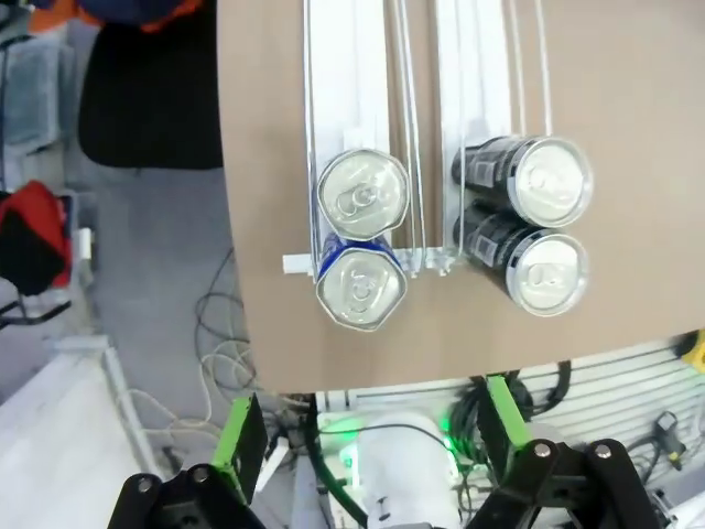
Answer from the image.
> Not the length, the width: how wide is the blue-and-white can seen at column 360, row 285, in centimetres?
It measures about 5.2 centimetres.
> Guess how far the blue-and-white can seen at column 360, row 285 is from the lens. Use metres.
Estimated at 0.229 metres.
